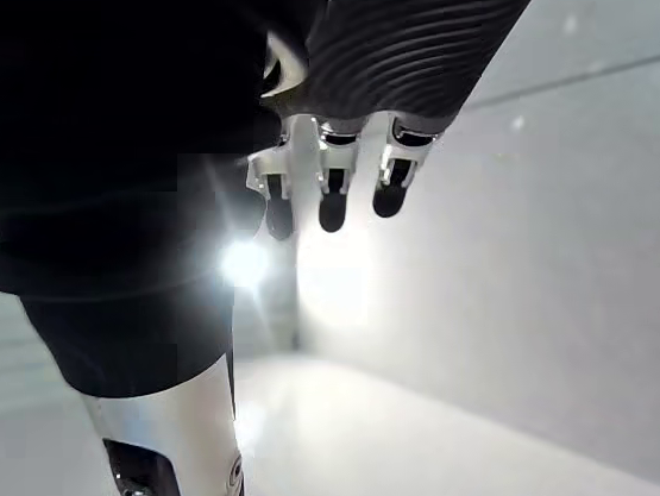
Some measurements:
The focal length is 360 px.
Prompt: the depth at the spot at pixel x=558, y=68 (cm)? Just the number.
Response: 98.1

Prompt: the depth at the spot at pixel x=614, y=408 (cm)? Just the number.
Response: 98.2

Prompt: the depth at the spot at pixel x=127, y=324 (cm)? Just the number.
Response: 6.8

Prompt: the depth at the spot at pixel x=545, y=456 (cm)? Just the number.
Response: 104.6

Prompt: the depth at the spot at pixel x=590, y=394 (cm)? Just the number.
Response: 101.8

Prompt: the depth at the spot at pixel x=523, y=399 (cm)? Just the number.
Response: 114.9

